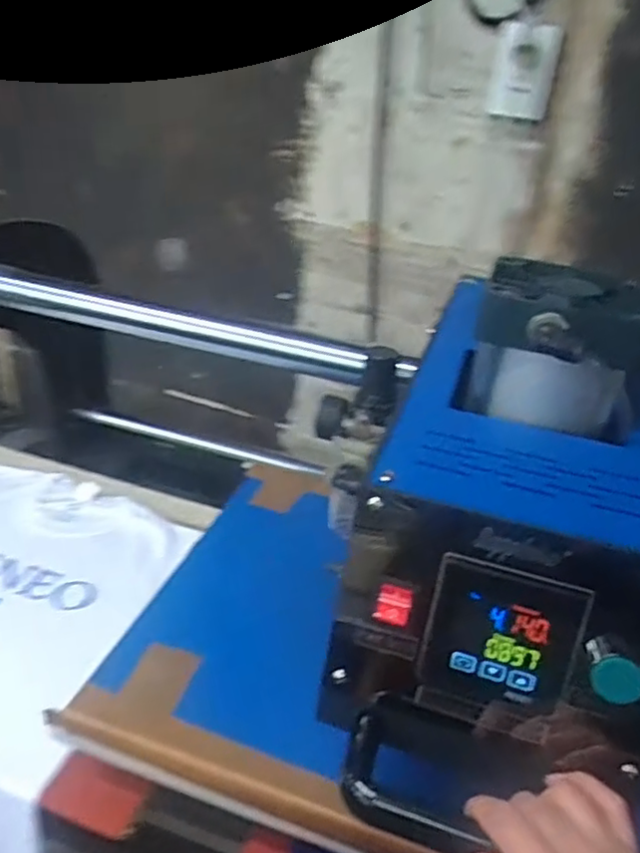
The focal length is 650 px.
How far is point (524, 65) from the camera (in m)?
0.921
